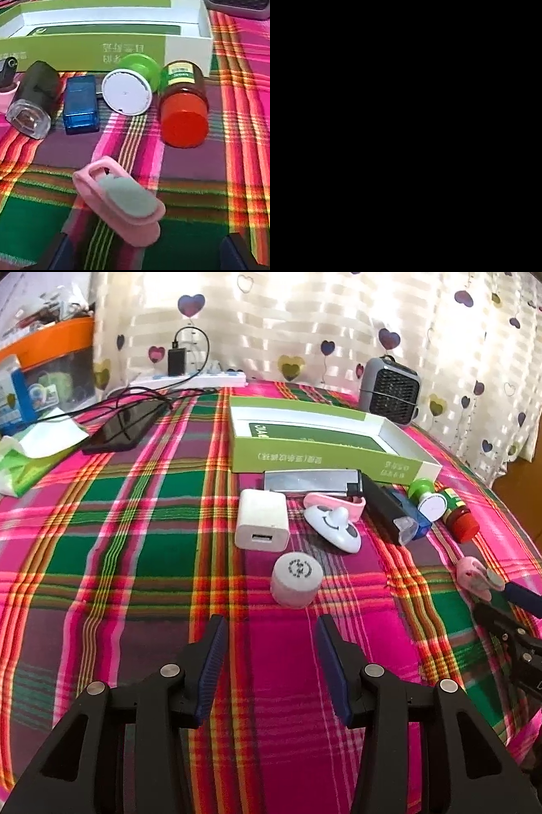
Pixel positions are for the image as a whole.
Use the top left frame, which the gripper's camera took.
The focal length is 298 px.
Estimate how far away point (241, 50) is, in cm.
28.0
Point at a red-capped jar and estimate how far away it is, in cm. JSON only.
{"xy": [184, 103], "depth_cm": 15.7}
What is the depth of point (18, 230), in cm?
13.2
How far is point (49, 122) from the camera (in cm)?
17.3
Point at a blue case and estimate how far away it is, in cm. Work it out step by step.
Pixel: (81, 106)
Opposite edges: (63, 106), (97, 102)
Span in the image = √((97 - 63)² + (106 - 102)²) = 34 px
Real span ≈ 2.2 cm
Depth = focal length · real span / span in the image = 298 · 2.2 / 34 = 19.3 cm
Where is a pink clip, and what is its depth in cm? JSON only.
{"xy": [121, 200], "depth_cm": 11.9}
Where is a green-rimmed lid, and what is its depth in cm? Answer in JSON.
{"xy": [130, 86], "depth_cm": 18.1}
